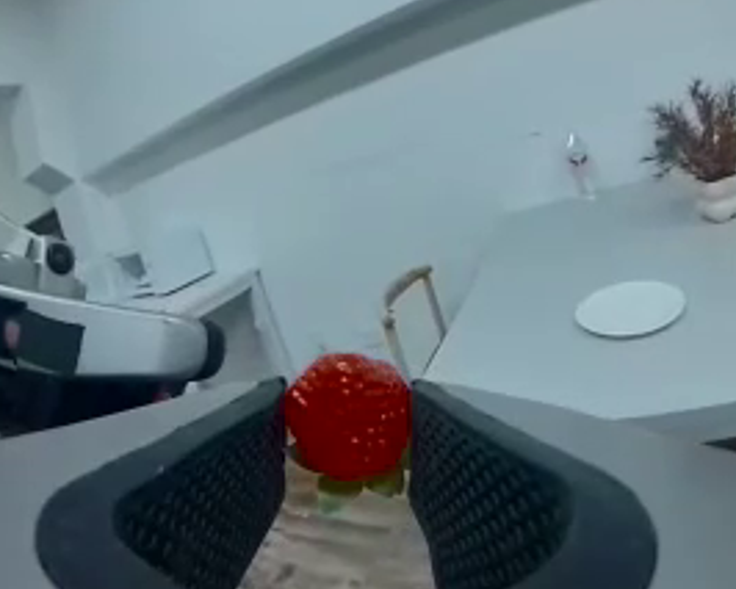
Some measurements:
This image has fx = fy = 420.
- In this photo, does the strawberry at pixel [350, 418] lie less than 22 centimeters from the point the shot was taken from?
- yep
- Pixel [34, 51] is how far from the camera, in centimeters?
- 173.6 centimeters or so.
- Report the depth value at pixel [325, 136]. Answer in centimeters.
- 146.9 centimeters from the camera.
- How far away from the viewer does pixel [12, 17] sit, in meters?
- 1.591 meters, roughly.
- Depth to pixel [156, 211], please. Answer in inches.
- It's 80.2 inches away.
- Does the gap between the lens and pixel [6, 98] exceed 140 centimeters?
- yep
